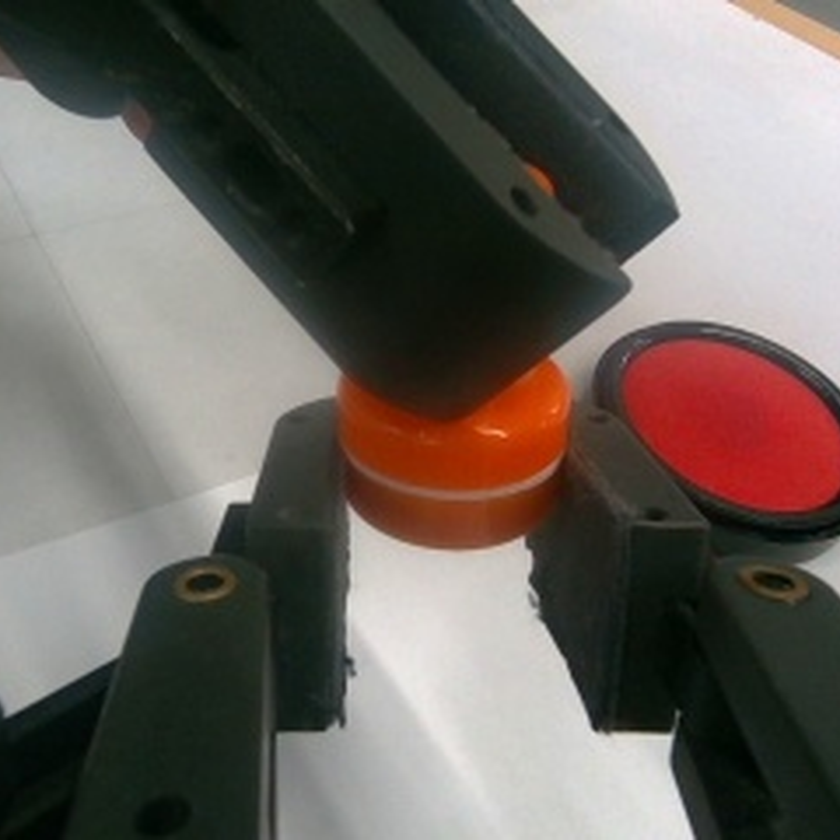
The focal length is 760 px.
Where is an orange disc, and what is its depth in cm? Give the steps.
Position in the image: (453, 481)
Edge pixels: (347, 469), (566, 450)
Span in the image = √((566 − 347)² + (469 − 450)²) = 220 px
Physical span ≈ 2.1 cm
Depth = focal length × physical span ÷ span in the image = 760 × 2.1 ÷ 220 = 7.3 cm
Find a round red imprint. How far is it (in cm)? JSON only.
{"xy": [733, 418], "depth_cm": 18.3}
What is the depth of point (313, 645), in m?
0.071
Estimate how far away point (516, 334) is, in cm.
6.6
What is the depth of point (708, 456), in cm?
17.3
